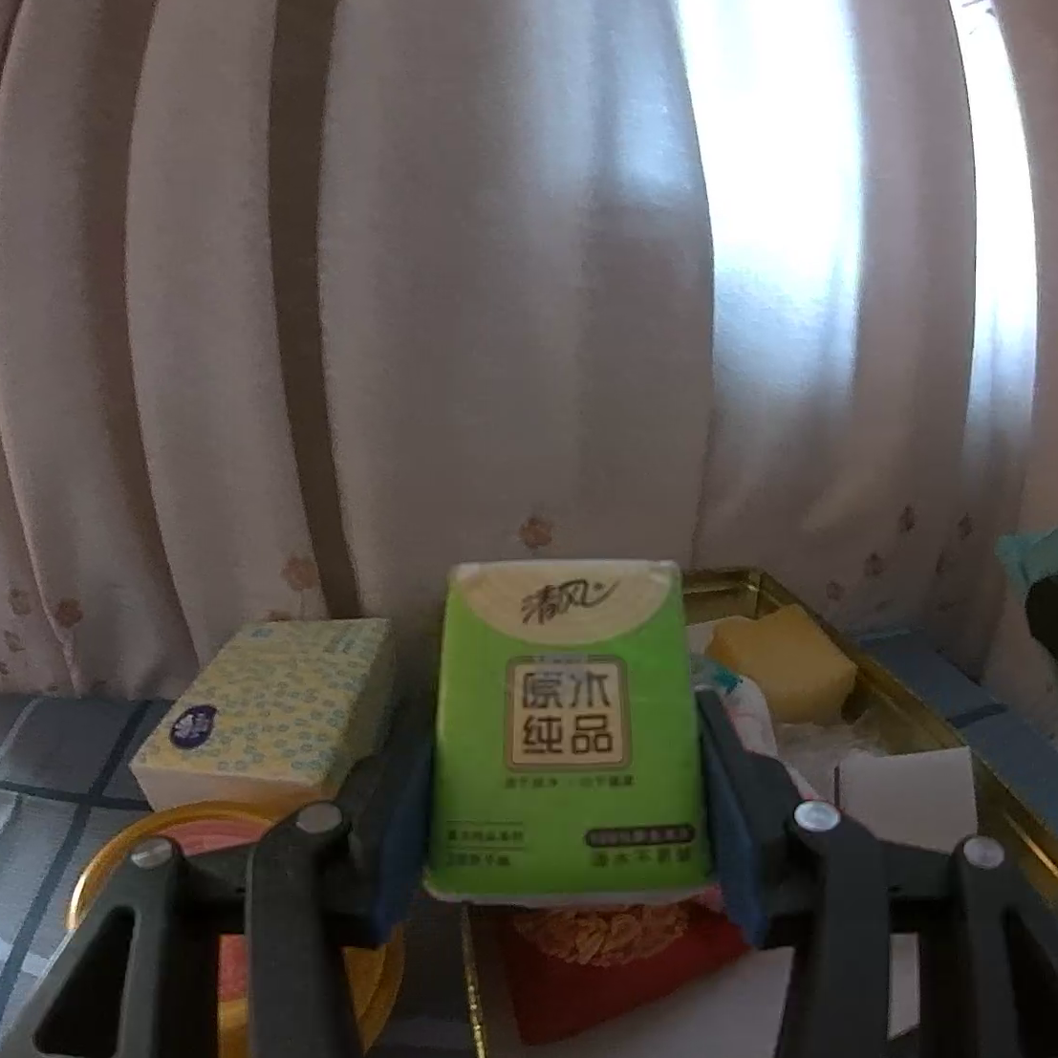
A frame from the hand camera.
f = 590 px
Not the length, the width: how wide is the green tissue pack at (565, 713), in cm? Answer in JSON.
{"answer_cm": 5}
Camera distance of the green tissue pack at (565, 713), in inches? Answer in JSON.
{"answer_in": 4}
